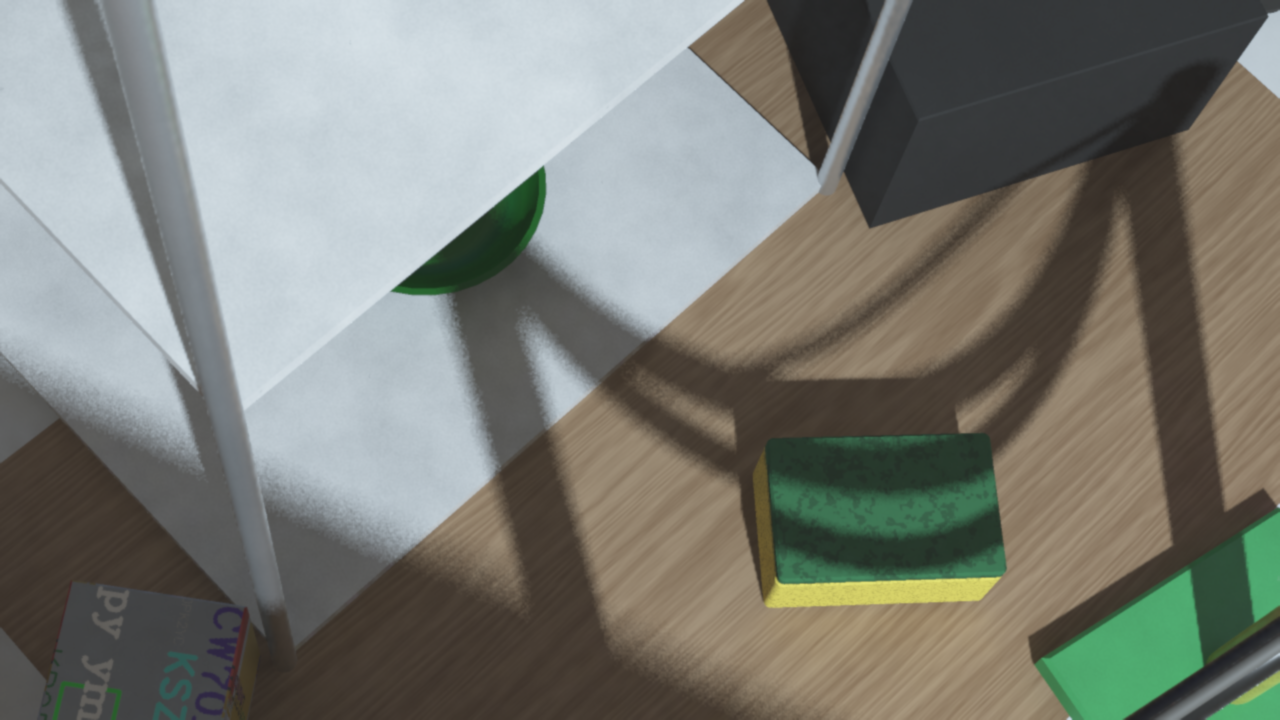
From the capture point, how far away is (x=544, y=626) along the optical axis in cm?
82.7

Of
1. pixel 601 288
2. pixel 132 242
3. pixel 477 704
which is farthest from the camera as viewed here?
pixel 601 288

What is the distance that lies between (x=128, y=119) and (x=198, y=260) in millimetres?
145

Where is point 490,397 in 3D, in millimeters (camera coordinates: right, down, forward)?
(-60, 15, 854)

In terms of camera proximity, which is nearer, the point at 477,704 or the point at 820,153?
the point at 477,704

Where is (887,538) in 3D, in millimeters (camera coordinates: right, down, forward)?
(95, 68, 812)

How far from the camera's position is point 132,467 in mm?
829

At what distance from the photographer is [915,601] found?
0.842 m

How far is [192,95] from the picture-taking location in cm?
60.0

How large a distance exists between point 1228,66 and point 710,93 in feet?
0.713

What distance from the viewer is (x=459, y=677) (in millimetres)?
816

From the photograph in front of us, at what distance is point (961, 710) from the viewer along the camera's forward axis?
83.1 cm

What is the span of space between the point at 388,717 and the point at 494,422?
12.5 centimetres

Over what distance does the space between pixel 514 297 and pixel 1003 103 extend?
21.2cm

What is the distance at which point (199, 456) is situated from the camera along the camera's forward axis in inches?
32.79

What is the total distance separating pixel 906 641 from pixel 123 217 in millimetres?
386

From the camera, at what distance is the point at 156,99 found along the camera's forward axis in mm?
397

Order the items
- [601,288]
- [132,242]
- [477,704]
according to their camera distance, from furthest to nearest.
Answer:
[601,288] > [477,704] > [132,242]

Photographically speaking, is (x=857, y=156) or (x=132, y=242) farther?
(x=857, y=156)

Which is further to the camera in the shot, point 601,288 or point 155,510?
point 601,288

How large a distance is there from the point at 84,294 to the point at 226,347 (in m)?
0.359

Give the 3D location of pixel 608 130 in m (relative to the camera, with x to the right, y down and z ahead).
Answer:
(-0.013, -0.098, 0.905)

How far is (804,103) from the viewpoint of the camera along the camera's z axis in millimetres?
926
